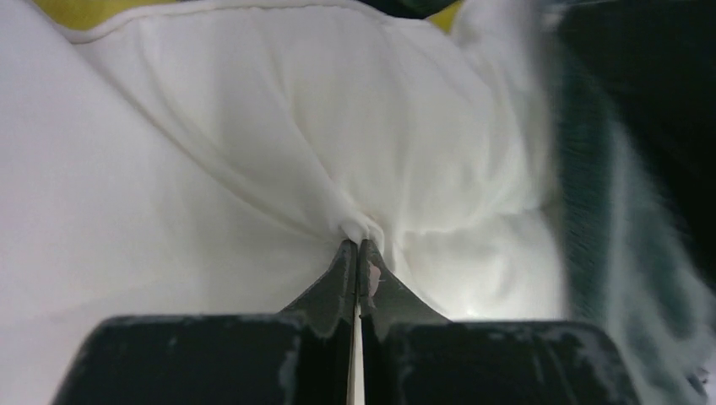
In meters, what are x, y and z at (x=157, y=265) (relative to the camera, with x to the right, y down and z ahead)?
(-0.075, 0.022, 0.131)

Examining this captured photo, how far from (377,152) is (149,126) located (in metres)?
0.082

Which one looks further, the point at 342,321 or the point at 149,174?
the point at 149,174

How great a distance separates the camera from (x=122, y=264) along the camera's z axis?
0.127 meters

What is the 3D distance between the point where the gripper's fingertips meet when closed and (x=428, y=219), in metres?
0.032

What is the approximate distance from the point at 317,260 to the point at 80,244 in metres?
0.081

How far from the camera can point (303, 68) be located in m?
0.132

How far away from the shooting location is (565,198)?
0.178 meters

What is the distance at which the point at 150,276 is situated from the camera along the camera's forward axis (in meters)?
0.132

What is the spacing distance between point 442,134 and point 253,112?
72mm

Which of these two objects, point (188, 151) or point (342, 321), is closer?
point (342, 321)

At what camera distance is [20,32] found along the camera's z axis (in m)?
0.110

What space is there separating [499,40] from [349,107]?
0.070m

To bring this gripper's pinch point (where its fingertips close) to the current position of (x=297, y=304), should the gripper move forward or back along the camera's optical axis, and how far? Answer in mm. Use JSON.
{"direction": "back", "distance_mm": 63}

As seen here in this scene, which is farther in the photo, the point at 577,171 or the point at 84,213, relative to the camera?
the point at 577,171

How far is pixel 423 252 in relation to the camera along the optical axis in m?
0.159

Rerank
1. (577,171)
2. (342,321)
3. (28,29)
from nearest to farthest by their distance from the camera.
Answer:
(342,321) < (28,29) < (577,171)

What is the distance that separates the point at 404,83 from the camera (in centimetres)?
14.0

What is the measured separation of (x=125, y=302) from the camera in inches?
5.16

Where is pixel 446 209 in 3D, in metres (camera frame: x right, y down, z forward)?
(0.035, 0.003, 0.156)

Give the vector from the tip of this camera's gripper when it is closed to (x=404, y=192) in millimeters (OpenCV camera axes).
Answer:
(18, -23, -2)

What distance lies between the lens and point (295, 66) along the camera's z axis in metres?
0.131

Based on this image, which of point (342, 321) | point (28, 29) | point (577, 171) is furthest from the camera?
point (577, 171)

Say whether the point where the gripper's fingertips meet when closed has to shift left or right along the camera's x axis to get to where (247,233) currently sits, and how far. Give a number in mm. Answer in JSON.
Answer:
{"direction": "left", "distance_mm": 42}

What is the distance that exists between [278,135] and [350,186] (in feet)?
0.109

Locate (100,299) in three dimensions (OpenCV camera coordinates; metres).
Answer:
(-0.094, 0.034, 0.129)

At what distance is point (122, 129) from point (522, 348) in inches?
5.41
